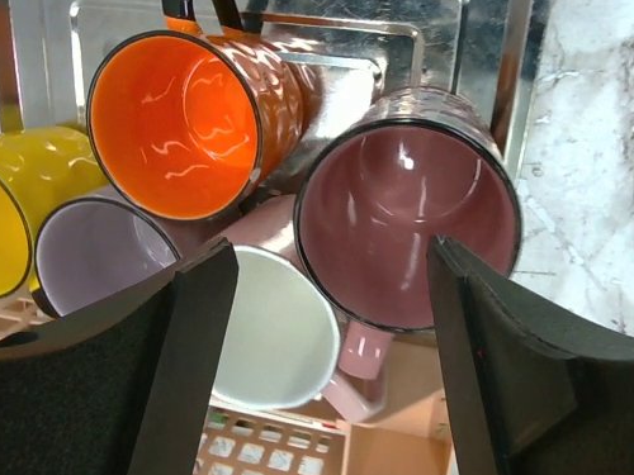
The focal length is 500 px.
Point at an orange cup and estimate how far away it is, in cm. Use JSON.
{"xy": [195, 113], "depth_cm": 30.2}
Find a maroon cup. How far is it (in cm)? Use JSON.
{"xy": [414, 174], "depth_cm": 29.7}
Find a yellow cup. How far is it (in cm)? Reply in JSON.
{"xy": [8, 180], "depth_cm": 25.4}
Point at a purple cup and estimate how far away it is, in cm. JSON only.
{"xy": [100, 246], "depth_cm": 30.0}
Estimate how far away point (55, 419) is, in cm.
6.0
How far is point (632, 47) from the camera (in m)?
0.263
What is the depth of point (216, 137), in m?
0.305
